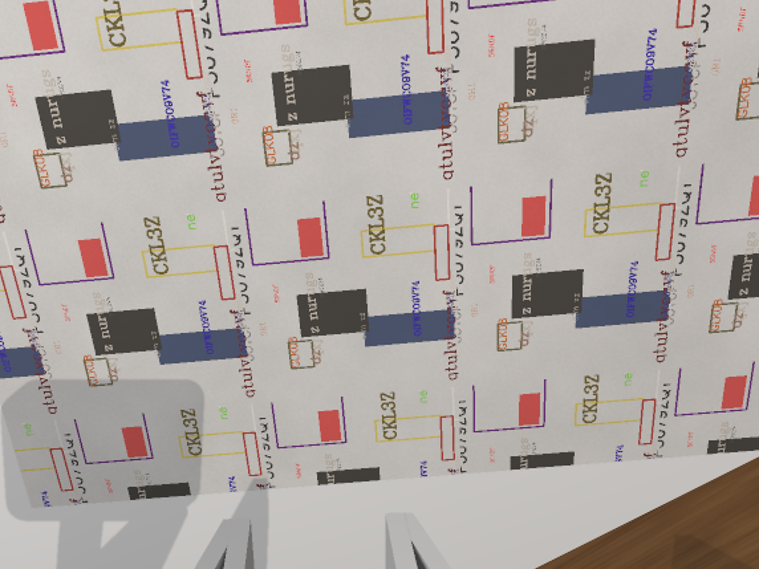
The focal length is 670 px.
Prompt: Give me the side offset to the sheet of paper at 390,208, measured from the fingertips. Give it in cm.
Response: right 2.6 cm

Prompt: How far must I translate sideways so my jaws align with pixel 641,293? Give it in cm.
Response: right 11.2 cm

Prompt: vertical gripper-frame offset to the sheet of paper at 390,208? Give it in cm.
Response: up 3.9 cm

